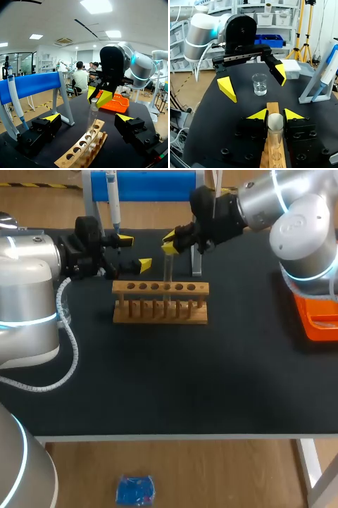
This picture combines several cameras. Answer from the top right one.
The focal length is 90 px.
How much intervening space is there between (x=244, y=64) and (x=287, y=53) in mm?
1769

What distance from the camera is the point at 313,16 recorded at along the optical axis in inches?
58.88

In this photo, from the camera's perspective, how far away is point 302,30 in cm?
176.5

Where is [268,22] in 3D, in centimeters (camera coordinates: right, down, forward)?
(19.5, -104.4, 136.1)

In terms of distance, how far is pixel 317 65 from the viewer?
2.082 m

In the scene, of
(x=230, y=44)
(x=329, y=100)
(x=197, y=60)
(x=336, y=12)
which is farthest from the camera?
(x=336, y=12)

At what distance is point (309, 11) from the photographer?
55.74 inches

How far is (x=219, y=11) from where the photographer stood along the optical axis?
161.0 centimetres

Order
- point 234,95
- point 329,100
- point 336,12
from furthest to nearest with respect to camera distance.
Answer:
point 336,12 → point 329,100 → point 234,95

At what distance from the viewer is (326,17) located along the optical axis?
4.625ft

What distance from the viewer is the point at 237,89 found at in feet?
1.589

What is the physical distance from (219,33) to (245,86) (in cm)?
30.9

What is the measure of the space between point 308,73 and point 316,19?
7.104 feet

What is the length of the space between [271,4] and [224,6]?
91.6 cm

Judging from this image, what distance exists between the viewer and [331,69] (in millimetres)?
181

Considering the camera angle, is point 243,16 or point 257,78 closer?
point 243,16

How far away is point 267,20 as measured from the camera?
132.6 centimetres

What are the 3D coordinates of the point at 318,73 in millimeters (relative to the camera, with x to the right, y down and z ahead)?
(216, -34, 266)

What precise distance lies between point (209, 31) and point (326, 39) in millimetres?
2789

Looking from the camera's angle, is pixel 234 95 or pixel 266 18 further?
pixel 266 18

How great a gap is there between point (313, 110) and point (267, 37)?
1.984 m

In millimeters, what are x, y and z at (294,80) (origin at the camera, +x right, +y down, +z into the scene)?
(223, -16, 493)

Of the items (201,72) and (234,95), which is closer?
(234,95)
